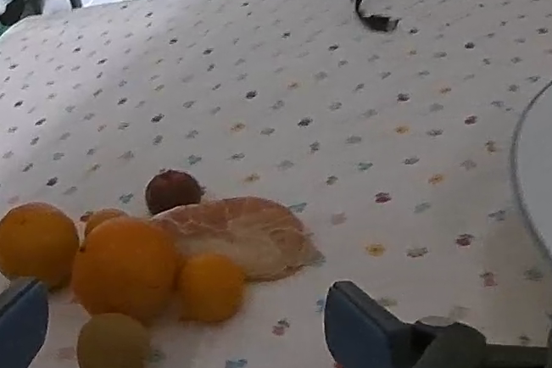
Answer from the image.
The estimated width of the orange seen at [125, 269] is 0.039 m.
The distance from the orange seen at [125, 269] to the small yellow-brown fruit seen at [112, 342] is 0.028 m.
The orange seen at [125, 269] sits 0.229 m from the camera.
